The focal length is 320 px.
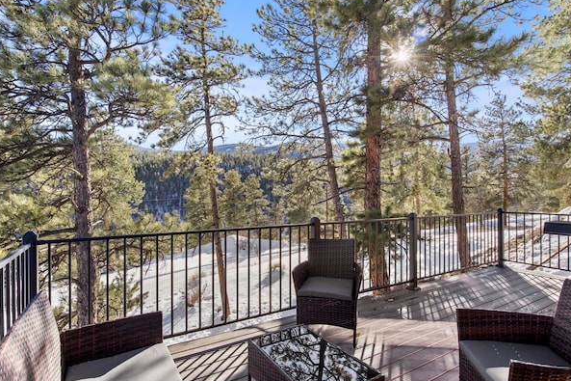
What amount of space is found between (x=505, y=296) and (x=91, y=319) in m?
4.68

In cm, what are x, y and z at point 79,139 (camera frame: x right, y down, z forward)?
(-415, -103, 643)

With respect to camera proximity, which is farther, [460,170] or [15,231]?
[460,170]

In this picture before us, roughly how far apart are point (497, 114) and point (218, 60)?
43.8 ft

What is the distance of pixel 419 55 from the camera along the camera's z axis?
5519 mm

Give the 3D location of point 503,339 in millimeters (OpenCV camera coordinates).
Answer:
(1214, 827, 1750)

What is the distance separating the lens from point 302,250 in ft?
58.8

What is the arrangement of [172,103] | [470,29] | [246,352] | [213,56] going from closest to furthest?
[246,352] → [470,29] → [172,103] → [213,56]

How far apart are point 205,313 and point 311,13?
458 inches

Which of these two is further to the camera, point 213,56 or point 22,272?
point 213,56

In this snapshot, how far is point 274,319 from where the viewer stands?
3319 mm

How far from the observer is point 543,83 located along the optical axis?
32.6 ft

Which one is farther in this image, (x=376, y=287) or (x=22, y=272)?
(x=376, y=287)

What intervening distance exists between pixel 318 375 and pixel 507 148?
61.5 ft

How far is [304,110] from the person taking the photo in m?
9.07

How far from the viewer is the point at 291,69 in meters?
8.74

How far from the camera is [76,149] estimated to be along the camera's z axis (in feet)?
21.1

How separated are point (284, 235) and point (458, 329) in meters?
21.7

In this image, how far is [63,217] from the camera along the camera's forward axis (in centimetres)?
779

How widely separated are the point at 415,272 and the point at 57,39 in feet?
22.0

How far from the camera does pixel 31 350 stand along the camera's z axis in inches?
47.1

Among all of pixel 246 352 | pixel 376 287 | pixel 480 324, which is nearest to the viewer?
pixel 480 324

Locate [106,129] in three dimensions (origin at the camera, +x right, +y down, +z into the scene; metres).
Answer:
(-4.49, -1.52, 8.00)
